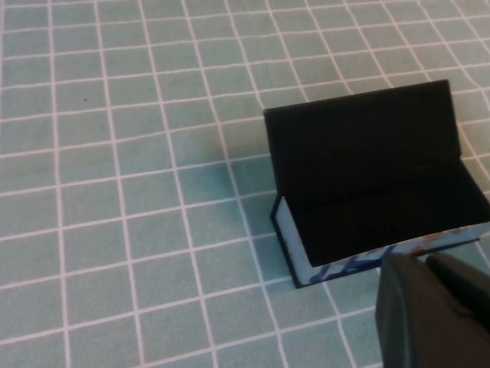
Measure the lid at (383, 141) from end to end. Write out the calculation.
Physical span ~ 16.0 cm
Edges: (272, 160), (456, 129)
Span in pixels = sqrt((456 - 272)**2 + (160 - 129)**2) = 187 px
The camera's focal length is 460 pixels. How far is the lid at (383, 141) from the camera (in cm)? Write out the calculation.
Distance = focal length * physical span / span in pixels = 460 * 16.0 / 187 = 39.4 cm
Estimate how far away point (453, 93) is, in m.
0.493
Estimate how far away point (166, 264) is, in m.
0.362
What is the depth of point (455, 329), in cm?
7.4
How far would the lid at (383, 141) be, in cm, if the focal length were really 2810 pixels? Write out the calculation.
Distance = focal length * physical span / span in pixels = 2810 * 16.0 / 187 = 240.4 cm
